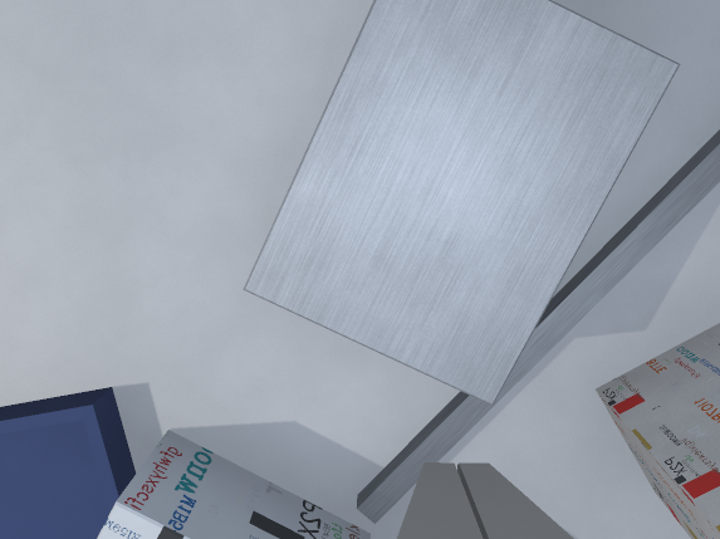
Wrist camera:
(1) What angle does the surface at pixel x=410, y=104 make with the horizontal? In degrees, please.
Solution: 0 deg
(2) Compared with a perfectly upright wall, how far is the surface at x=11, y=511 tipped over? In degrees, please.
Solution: 90 deg
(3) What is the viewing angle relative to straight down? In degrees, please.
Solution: 12 deg
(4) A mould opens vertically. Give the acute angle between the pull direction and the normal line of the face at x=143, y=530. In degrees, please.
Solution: 0 deg
